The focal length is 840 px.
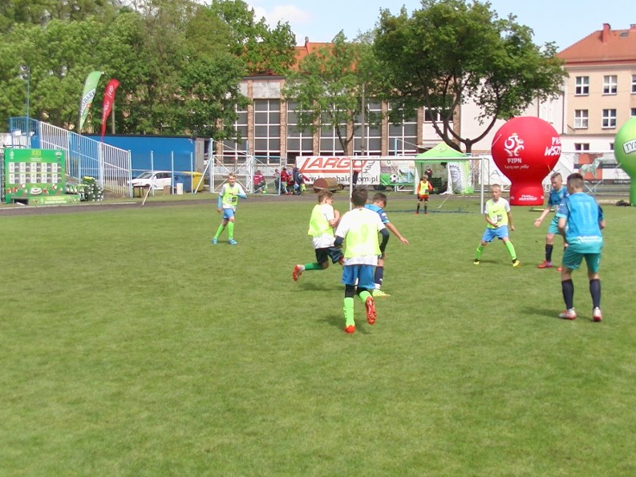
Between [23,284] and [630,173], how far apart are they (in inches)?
1093

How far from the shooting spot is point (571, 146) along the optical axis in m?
77.4

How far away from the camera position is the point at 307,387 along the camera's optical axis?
23.6ft

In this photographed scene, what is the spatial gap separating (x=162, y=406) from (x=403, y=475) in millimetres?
2333

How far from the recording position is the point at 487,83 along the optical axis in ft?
178

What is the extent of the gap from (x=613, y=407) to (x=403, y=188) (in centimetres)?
4830

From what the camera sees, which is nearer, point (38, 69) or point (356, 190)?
point (356, 190)

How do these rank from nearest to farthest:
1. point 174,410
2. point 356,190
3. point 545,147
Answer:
point 174,410
point 356,190
point 545,147

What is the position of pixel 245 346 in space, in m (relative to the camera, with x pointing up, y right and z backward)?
(-1.13, -0.76, -8.77)

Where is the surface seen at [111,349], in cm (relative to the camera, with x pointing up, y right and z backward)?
(-115, -213, -866)

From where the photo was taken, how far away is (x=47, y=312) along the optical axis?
1088 centimetres

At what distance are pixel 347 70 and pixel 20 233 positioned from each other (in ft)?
155

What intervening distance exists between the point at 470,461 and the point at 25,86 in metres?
57.5

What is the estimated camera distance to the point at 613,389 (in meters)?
7.04

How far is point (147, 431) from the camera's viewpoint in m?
6.05

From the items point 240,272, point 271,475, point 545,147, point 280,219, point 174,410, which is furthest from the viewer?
point 545,147

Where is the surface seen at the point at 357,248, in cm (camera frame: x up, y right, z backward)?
(-11, 44, -949)

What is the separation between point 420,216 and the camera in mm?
29612

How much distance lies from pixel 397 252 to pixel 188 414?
11.4m

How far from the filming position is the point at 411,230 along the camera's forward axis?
2350 centimetres

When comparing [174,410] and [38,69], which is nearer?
[174,410]

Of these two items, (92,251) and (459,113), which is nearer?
(92,251)

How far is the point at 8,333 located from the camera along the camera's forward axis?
31.1 ft
